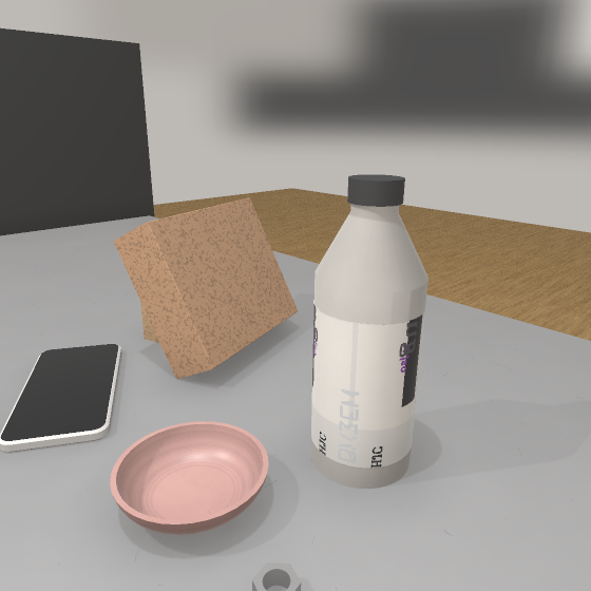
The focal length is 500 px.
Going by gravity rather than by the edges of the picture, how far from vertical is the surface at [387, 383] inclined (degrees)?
0 deg

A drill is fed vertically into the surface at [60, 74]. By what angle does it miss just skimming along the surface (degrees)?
0 deg

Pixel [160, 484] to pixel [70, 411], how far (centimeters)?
10.8 cm

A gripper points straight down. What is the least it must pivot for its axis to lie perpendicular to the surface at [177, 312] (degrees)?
90 deg

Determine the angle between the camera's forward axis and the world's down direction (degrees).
70 deg

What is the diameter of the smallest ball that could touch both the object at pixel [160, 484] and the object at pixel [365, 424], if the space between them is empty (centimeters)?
3.3 cm

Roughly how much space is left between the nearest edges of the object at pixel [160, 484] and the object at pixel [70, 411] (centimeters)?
5.0 cm

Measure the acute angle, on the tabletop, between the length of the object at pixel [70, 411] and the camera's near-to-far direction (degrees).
15 deg

